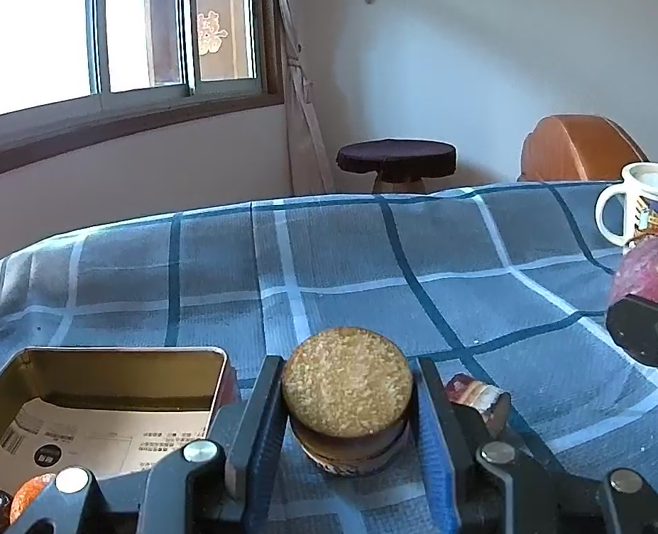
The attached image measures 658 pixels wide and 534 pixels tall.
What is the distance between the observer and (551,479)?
2.61 inches

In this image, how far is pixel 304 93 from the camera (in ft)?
7.731

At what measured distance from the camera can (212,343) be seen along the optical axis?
321 mm

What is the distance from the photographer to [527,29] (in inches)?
79.19

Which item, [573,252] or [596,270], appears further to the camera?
[573,252]

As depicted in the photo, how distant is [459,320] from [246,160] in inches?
76.91

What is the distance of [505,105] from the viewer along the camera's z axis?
2.253 m

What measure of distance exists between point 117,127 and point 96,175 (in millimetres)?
185

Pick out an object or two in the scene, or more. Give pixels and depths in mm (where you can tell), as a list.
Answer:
- round brown snack (347, 383): 107 mm
- wrapped sweet (474, 398)
- stool (397, 162): 2060 mm

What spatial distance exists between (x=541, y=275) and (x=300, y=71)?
2.269 metres

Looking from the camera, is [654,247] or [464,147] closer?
[654,247]

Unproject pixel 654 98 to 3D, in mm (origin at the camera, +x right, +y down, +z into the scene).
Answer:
(1889, -971, 1874)

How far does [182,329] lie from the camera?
0.337 metres

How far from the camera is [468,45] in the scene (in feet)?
7.162

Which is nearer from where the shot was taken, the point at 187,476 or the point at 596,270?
the point at 187,476

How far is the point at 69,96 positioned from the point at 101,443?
138.7 cm

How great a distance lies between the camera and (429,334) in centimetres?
31.5

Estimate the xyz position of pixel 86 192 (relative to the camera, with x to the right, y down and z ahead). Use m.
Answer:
(-0.771, -0.231, 1.217)
